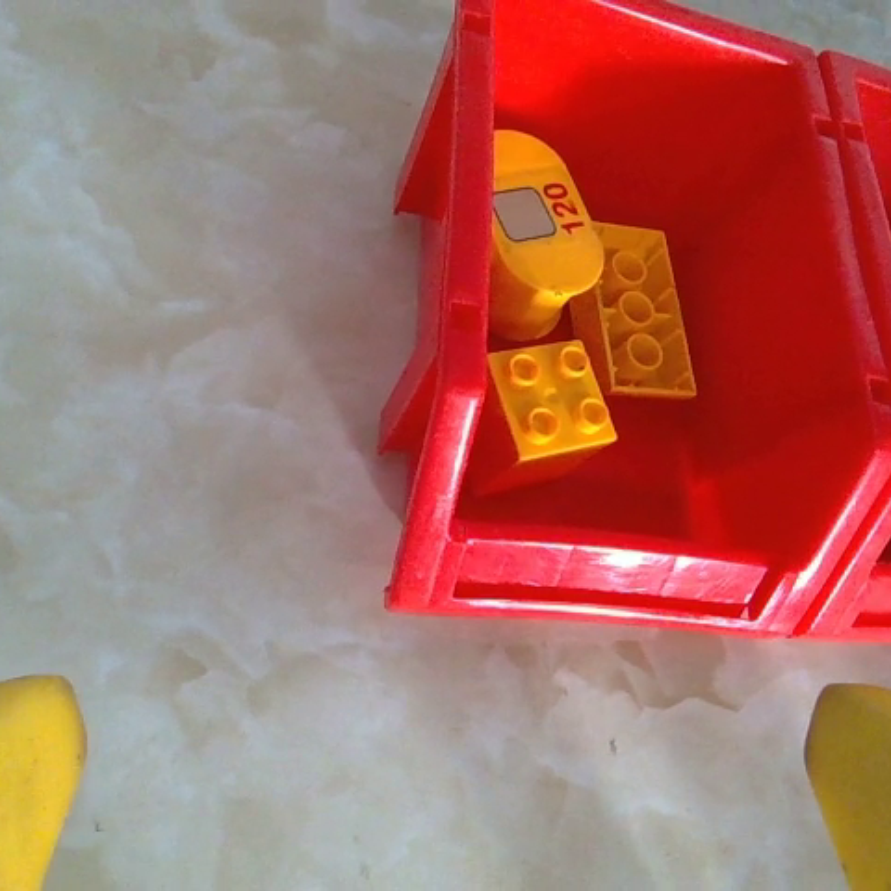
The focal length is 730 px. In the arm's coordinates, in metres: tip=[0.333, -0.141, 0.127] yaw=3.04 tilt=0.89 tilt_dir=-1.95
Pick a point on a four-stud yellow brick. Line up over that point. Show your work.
Four-stud yellow brick: at (554, 398)
Spot straight below the gripper: (305, 734)
Gap right in the image ≈ 0.055 m
Gap up in the image ≈ 0.087 m
Image right, in the arm's axes = (cos(yaw), sin(yaw)) = (cos(3.04), sin(3.04)) = (-0.995, 0.101)
Image up, in the arm's axes = (-sin(yaw), cos(yaw)) = (-0.101, -0.995)
Move = gap right × image right + gap up × image up = 0.055 × (-0.995, 0.101) + 0.087 × (-0.101, -0.995) = (-0.064, -0.081) m
Goal = tip + move = (0.333, -0.141) + (-0.064, -0.081) = (0.269, -0.222) m
Length of the move = √((-0.064)² + (-0.081)²) = 0.103 m
Already lined up (within 0.02 m)? 0.103 ≥ 0.02, so no
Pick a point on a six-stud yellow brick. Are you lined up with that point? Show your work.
Six-stud yellow brick: at (646, 335)
Spot straight below the gripper: (305, 734)
Gap right in the image ≈ 0.104 m
Gap up in the image ≈ 0.128 m
Image right, in the arm's axes = (cos(yaw), sin(yaw)) = (cos(3.04), sin(3.04)) = (-0.995, 0.101)
Image up, in the arm's axes = (-sin(yaw), cos(yaw)) = (-0.101, -0.995)
Move = gap right × image right + gap up × image up = 0.104 × (-0.995, 0.101) + 0.128 × (-0.101, -0.995) = (-0.116, -0.117) m
Goal = tip + move = (0.333, -0.141) + (-0.116, -0.117) = (0.217, -0.258) m
Length of the move = √((-0.116)² + (-0.117)²) = 0.165 m
Lined up (within 0.02 m)? 0.165 ≥ 0.02, so no
